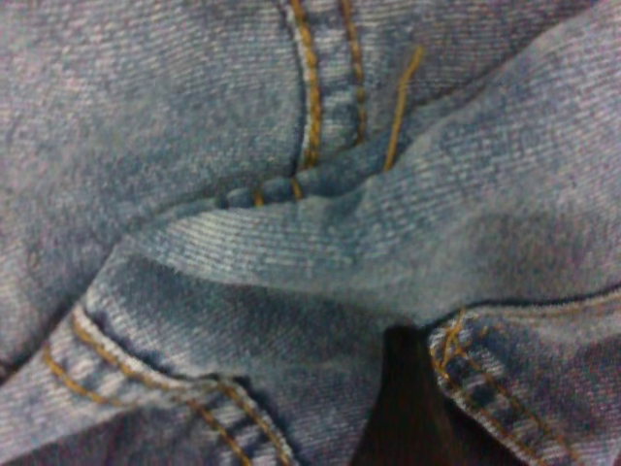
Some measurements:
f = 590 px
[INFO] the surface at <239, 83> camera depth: 11.5 cm
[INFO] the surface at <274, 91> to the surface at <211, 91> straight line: 1.2 cm
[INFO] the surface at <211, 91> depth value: 11.5 cm
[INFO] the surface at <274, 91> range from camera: 11.6 cm
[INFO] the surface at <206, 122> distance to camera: 11.6 cm
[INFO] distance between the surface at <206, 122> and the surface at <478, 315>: 6.5 cm
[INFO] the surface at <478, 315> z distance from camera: 11.8 cm
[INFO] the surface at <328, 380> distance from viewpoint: 12.3 cm
